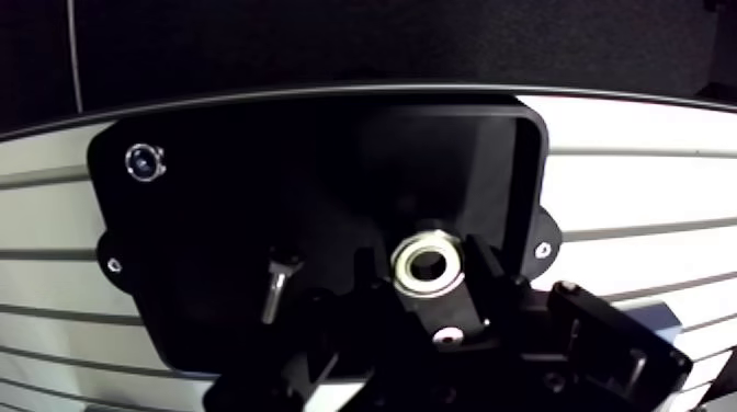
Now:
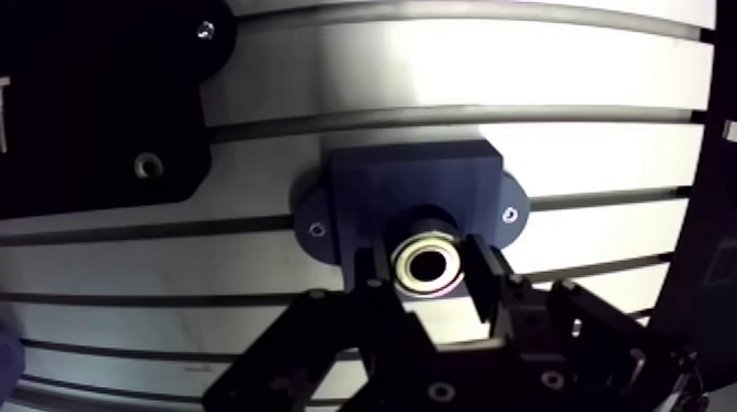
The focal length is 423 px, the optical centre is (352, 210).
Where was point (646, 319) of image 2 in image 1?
[708, 385]
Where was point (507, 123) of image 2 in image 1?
[678, 291]
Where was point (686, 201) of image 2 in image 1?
out of view
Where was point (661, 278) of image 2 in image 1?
[724, 361]
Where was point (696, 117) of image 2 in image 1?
out of view
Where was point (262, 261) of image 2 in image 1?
hidden
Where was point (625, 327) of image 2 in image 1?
on the gripper
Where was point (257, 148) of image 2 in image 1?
hidden
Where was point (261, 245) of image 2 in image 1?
hidden
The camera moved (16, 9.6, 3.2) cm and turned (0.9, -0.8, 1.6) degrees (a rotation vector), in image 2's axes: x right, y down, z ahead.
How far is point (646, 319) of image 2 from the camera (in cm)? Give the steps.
In image 1: (708, 385)
Lens distortion: too large to triangulate
Depth by eye: about 25.5 cm
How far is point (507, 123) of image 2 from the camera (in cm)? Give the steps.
In image 1: (678, 291)
Lens distortion: too large to triangulate
Depth by eye: about 19.1 cm
